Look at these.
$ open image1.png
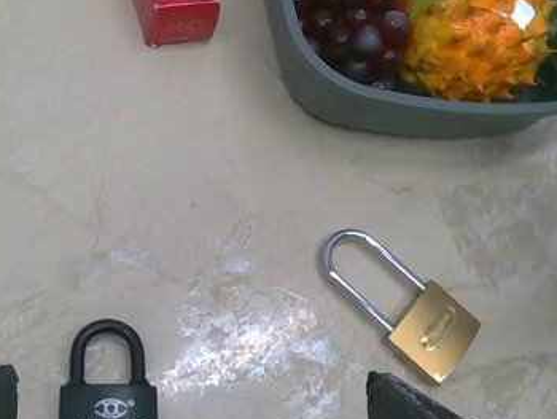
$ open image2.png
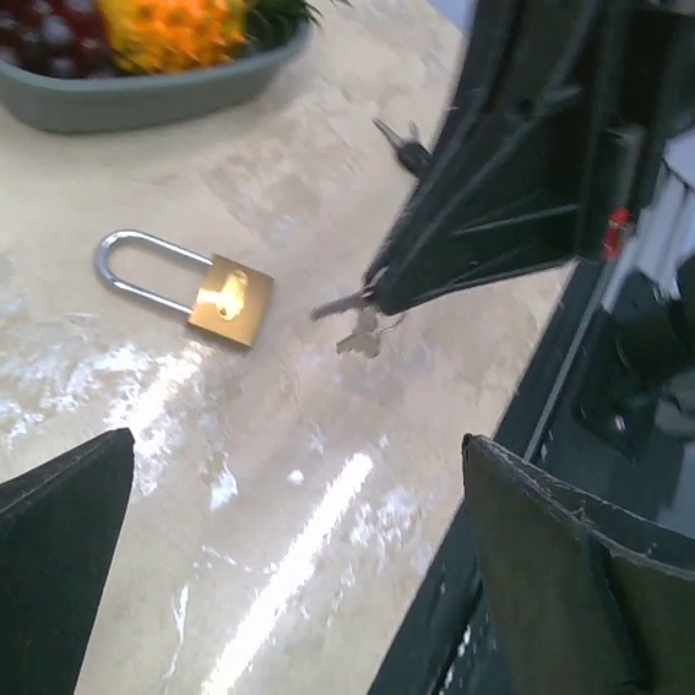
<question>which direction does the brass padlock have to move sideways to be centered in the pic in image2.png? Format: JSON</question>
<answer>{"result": "right"}</answer>
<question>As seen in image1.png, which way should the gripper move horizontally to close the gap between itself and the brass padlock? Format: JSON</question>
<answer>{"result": "right"}</answer>
